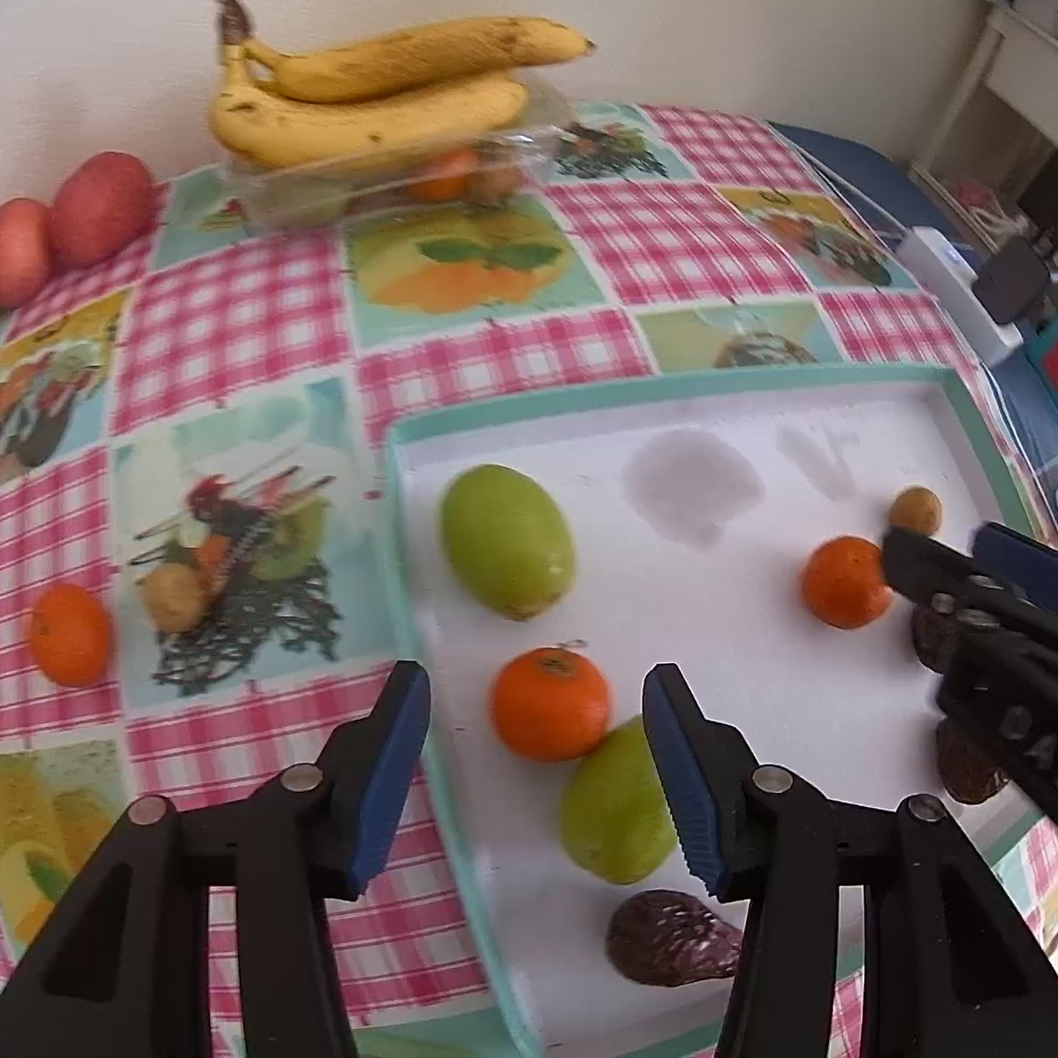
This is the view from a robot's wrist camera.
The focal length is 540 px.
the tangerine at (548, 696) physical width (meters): 0.033
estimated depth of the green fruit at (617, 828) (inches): 5.0
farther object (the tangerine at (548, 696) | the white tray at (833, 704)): white tray
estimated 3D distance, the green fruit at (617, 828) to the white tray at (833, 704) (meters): 0.105
